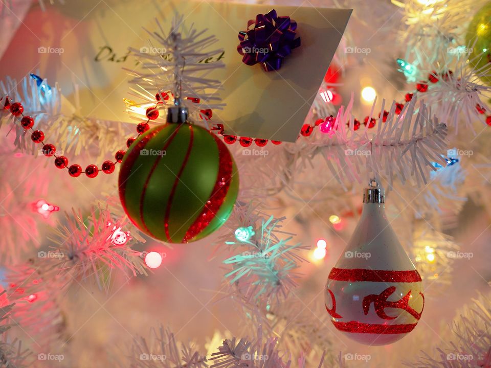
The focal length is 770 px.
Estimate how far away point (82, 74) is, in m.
0.476
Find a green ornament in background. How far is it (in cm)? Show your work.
Position in the image: (178, 181)
Opposite edges: (176, 106), (180, 242)
Span in pixels = √((180 − 176)² + (242 − 106)²) = 136 px
Actual span ≈ 6.7 cm
Depth = focal length × actual span ÷ span in pixels = 770 × 6.7 ÷ 136 = 37.9 cm
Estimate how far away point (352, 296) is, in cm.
43.0
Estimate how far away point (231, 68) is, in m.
0.454
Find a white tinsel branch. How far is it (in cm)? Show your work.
Position in the image: (382, 147)
Opposite edges: (288, 147), (445, 141)
Span in pixels = √((445 − 288)² + (147 − 141)²) = 157 px
Actual span ≈ 8.9 cm
Depth = focal length × actual span ÷ span in pixels = 770 × 8.9 ÷ 157 = 43.6 cm
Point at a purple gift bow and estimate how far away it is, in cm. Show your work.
Position in the image: (268, 40)
Opposite edges: (242, 59), (295, 21)
Span in pixels = √((295 − 242)² + (59 − 21)²) = 65 px
Actual span ≈ 3.7 cm
Depth = focal length × actual span ÷ span in pixels = 770 × 3.7 ÷ 65 = 43.8 cm
